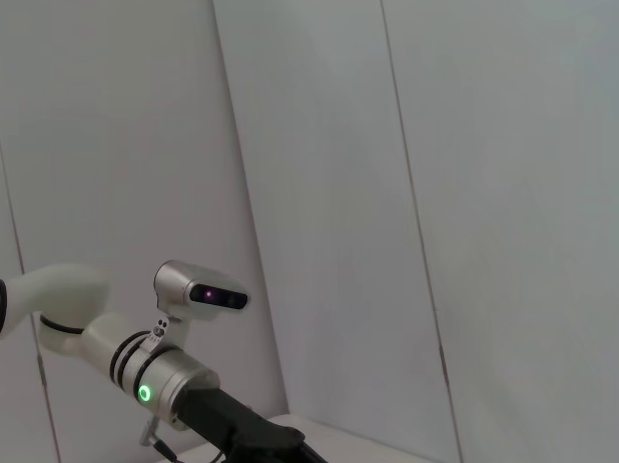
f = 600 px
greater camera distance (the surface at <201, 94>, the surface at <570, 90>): The surface at <201, 94>.
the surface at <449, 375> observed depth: 0.721 m.
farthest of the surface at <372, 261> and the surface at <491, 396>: The surface at <372, 261>.
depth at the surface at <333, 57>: 0.795 m.
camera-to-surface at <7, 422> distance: 0.850 m.
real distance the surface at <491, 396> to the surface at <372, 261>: 0.225 m.
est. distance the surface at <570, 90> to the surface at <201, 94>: 0.643 m.
